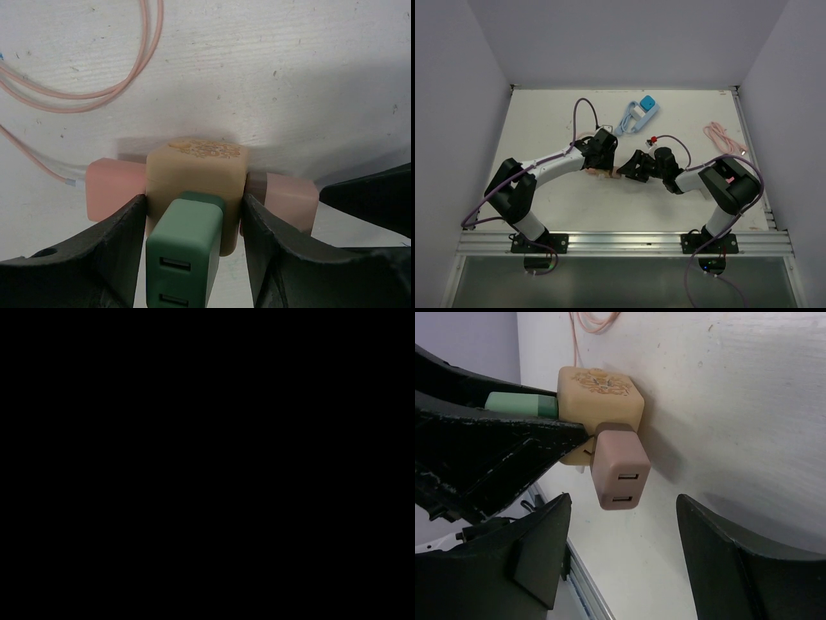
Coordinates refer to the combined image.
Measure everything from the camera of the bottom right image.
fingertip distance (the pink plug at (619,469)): 2.1 centimetres
